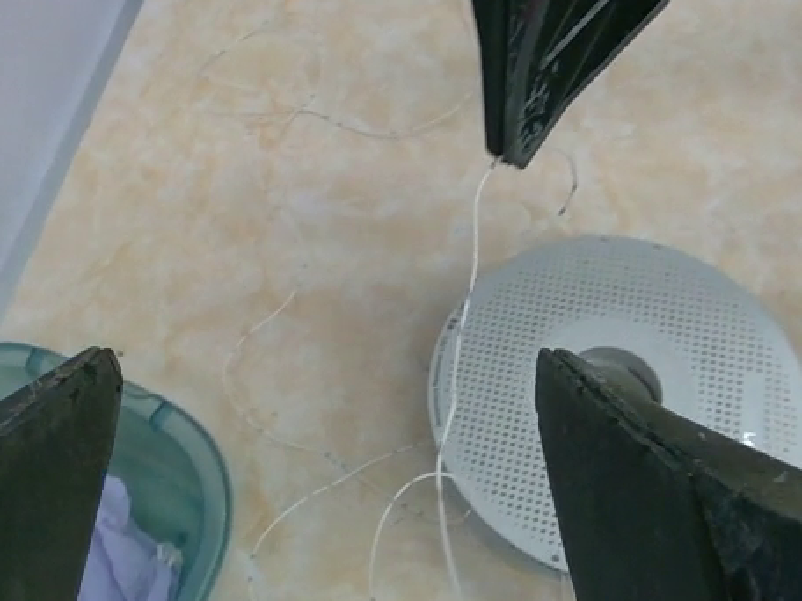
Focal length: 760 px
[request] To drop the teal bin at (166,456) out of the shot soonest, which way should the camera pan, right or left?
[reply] right
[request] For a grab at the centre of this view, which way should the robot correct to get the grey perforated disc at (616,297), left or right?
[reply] right
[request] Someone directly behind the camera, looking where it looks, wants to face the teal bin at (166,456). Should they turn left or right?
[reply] left
